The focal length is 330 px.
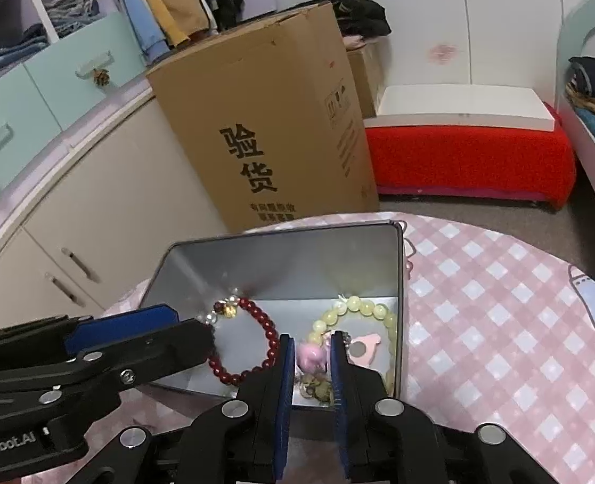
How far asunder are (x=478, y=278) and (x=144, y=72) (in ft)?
3.53

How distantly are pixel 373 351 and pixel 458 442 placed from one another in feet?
0.37

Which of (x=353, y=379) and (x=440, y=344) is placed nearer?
(x=353, y=379)

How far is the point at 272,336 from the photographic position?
209mm

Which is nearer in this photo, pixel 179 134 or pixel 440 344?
pixel 440 344

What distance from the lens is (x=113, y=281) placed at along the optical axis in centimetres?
74.8

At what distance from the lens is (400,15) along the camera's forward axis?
3.347ft

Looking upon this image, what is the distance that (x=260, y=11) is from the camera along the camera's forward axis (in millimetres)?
1112

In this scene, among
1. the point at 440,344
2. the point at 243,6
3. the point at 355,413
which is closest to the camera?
the point at 355,413

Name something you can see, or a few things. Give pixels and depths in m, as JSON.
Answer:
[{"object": "pink charm", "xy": [311, 358], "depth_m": 0.124}]

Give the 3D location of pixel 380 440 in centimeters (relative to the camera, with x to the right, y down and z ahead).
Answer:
(2.0, 4.7, 6.7)

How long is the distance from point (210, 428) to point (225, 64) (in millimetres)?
758

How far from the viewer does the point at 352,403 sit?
7.9 centimetres

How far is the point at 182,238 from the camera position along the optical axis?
0.98m

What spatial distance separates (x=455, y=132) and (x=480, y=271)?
94.4 cm

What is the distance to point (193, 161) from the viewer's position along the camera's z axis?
3.148 ft

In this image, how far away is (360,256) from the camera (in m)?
0.18

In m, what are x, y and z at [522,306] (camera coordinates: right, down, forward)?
(0.141, 0.038, 0.168)
